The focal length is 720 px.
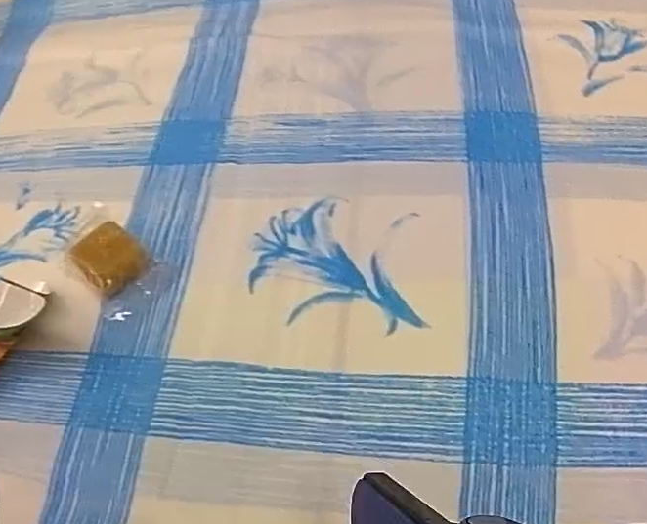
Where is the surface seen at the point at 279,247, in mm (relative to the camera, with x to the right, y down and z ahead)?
(-15, -5, 249)

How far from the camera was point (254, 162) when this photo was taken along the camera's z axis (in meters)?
0.275

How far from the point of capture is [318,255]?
0.803 feet

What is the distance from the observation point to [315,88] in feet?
0.965

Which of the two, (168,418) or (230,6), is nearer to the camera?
(168,418)

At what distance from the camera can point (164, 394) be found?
0.220 m

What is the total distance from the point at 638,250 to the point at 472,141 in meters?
0.074

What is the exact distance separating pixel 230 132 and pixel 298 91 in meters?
0.034

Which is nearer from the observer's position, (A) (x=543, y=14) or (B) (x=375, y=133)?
(B) (x=375, y=133)

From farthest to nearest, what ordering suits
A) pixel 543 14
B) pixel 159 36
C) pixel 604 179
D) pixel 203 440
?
1. pixel 159 36
2. pixel 543 14
3. pixel 604 179
4. pixel 203 440

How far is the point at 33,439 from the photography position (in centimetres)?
21.5

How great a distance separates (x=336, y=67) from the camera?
301mm

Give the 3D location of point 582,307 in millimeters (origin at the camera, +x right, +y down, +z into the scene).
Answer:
(82, 13, 220)

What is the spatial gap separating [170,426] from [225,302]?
4.6 centimetres

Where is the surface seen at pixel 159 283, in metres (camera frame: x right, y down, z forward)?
(-0.056, 0.007, 0.246)

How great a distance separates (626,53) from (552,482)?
0.190m

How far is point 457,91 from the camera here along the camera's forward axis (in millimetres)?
283

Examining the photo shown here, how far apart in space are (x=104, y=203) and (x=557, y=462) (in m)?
0.187

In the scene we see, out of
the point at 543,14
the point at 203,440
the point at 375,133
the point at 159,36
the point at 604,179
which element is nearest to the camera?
the point at 203,440

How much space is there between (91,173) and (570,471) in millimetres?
210

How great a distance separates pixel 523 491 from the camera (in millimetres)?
189

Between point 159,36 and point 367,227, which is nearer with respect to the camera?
point 367,227

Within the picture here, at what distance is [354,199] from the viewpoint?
0.844 feet
